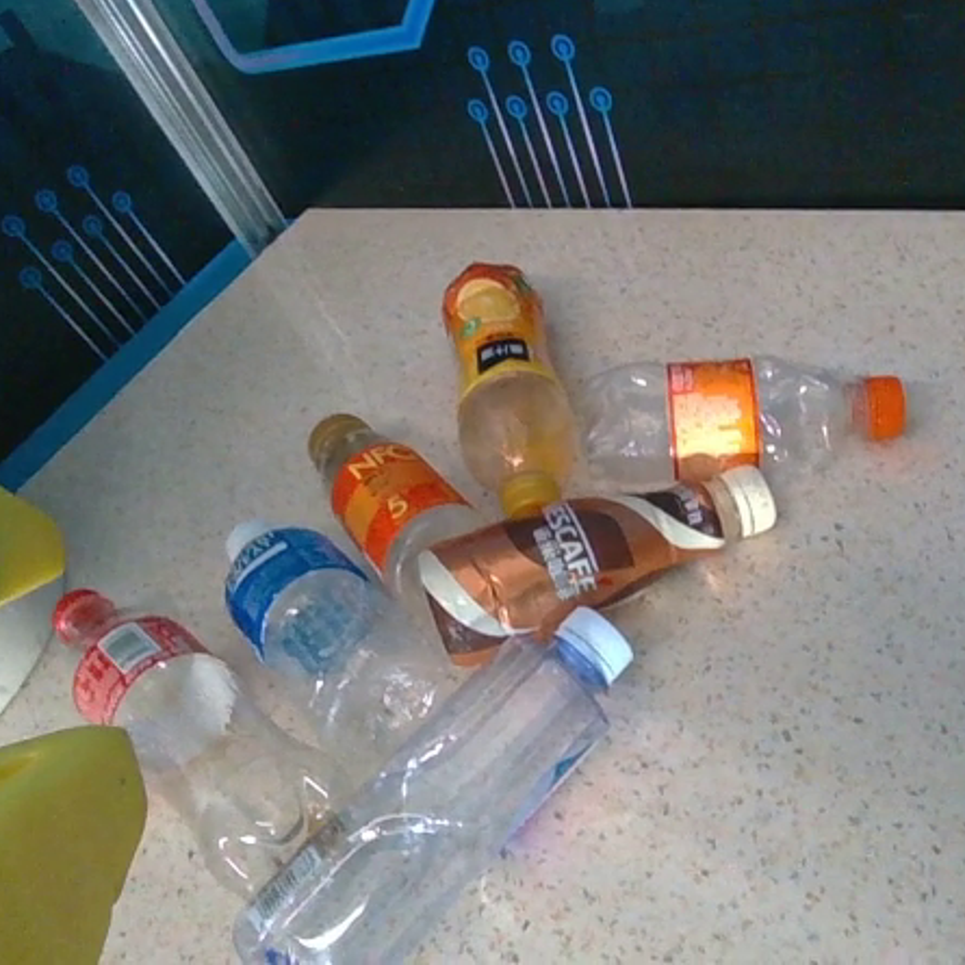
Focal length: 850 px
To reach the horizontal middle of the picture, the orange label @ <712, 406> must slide left.
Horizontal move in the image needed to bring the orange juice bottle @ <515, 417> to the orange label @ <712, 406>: right.
